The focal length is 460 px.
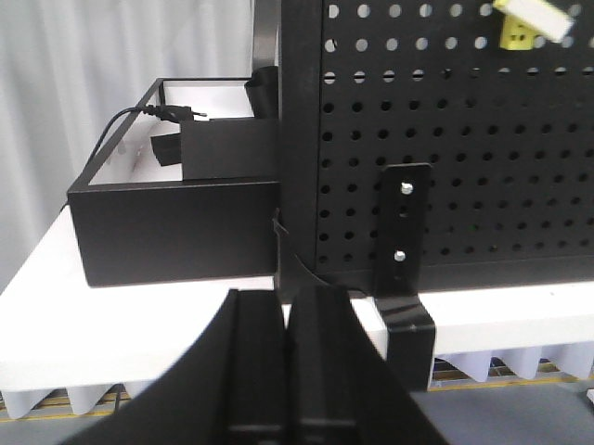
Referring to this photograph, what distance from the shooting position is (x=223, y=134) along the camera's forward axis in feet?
1.003

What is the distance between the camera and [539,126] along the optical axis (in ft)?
0.866

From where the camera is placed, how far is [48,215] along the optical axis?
1.005 meters

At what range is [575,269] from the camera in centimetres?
31.3

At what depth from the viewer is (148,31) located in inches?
35.58

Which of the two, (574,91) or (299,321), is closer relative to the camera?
(299,321)

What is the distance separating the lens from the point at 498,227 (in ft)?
0.963

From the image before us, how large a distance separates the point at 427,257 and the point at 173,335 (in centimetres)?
16.7

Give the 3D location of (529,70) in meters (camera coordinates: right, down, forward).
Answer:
(0.133, -0.073, 0.254)

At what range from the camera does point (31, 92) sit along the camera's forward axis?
0.915 m

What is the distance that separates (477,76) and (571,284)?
6.72 inches

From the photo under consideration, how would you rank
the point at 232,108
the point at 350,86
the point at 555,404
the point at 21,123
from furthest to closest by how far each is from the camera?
the point at 555,404 > the point at 21,123 > the point at 232,108 > the point at 350,86

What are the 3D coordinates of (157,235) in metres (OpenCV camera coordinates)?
(-0.085, 0.021, 0.303)

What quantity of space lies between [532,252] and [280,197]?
6.74 inches

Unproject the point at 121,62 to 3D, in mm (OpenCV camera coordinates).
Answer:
(-330, -283, 924)

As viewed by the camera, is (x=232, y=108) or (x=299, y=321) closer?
(x=299, y=321)

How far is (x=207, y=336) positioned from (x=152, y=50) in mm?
930

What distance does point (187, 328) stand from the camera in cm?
28.6

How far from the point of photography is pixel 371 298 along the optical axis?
302mm

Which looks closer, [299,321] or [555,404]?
[299,321]

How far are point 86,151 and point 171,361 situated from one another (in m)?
0.808

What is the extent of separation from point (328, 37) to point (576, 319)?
0.239 m

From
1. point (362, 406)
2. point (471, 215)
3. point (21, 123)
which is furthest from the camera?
point (21, 123)
